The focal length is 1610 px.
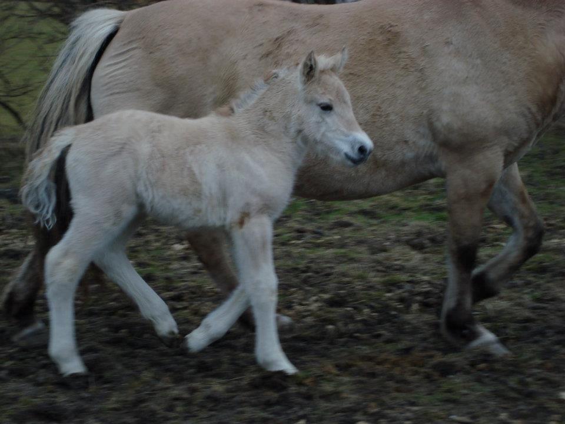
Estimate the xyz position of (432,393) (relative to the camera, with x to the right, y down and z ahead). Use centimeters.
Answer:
(67, 81, 715)

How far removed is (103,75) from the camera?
884cm

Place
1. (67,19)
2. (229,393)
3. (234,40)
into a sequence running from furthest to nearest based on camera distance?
1. (67,19)
2. (234,40)
3. (229,393)

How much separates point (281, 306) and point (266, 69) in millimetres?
1907

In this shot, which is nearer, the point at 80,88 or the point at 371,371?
the point at 371,371

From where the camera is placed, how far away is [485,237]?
1223cm

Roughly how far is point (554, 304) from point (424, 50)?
1.88 metres

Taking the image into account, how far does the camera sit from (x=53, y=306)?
7.16m

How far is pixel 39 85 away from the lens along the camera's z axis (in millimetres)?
16859

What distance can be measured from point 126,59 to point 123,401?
8.32 ft

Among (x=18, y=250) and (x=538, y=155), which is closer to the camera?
(x=18, y=250)

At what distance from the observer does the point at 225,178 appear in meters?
7.24

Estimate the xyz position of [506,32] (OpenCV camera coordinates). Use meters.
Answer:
(1.22, -0.98, 8.75)

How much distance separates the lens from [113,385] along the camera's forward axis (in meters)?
7.32

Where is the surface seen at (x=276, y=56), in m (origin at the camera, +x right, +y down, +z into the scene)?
(-0.03, -0.84, 8.71)

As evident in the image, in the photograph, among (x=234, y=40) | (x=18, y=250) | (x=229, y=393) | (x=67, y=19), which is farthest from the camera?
(x=67, y=19)

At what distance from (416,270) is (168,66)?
2.92 m

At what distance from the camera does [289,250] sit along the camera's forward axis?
39.1 feet

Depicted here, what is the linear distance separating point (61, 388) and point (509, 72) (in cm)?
305

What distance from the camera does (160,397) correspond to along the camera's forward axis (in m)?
7.02

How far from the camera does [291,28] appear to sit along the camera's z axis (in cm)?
884

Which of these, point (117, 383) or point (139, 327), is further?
point (139, 327)

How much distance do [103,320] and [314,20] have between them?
2115mm
